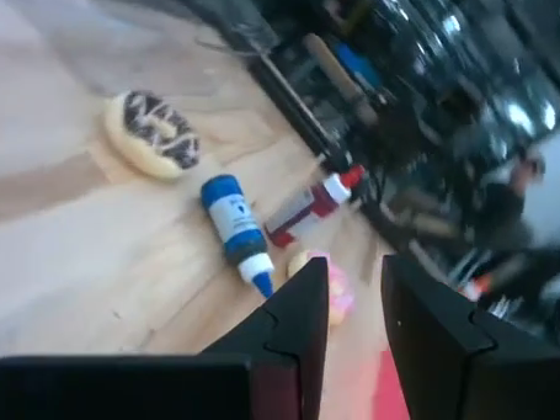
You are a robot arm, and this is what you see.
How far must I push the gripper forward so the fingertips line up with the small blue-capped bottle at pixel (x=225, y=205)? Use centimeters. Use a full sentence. The small blue-capped bottle at pixel (x=225, y=205) lies ahead of the gripper tips, along the gripper axis, by 22.9 centimeters.
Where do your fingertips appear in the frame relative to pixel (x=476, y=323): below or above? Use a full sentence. In the frame, the fingertips are above pixel (x=476, y=323).
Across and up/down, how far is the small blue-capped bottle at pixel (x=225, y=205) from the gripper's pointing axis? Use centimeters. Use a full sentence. The in-plane displacement from the gripper axis to the small blue-capped bottle at pixel (x=225, y=205) amounts to 9.5 centimeters left and 6.5 centimeters down.
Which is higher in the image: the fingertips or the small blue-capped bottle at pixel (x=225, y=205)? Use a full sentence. The small blue-capped bottle at pixel (x=225, y=205) is higher in the image.
